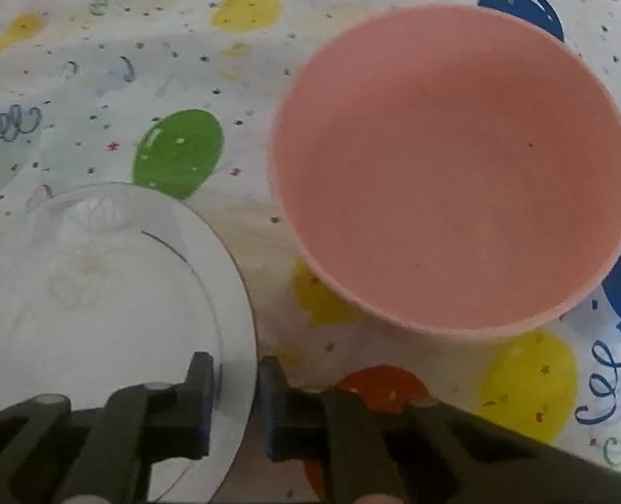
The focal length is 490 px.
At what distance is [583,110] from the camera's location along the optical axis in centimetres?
13.8

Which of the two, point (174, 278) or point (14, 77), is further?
point (14, 77)

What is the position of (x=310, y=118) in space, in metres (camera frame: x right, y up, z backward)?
(0.001, 0.043, -0.155)

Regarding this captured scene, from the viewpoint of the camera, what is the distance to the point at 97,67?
0.25m

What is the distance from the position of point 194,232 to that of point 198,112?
8.5 centimetres

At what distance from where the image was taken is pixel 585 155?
5.54 inches

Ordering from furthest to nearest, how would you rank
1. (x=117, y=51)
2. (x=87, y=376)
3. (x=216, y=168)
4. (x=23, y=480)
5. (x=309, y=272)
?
(x=117, y=51) → (x=216, y=168) → (x=309, y=272) → (x=87, y=376) → (x=23, y=480)

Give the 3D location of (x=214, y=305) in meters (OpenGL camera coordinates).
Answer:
(-0.030, -0.017, -0.154)

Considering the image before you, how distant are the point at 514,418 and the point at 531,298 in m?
0.04

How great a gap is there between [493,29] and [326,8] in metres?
0.11

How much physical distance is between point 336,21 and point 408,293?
14.1 cm

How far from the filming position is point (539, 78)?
0.15m

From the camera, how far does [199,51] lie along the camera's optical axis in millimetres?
237

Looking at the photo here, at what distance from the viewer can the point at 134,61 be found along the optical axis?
24.4 centimetres

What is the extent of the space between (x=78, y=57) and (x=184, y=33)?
71mm

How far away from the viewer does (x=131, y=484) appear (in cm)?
6.0

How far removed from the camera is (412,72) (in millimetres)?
164

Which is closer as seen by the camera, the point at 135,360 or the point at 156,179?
the point at 135,360

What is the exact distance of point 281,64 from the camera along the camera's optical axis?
0.22m

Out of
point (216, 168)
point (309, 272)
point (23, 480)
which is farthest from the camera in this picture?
point (216, 168)

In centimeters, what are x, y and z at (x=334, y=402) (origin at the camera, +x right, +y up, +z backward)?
(0.5, -2.9, -9.3)

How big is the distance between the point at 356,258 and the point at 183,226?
0.201ft

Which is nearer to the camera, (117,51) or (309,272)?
(309,272)
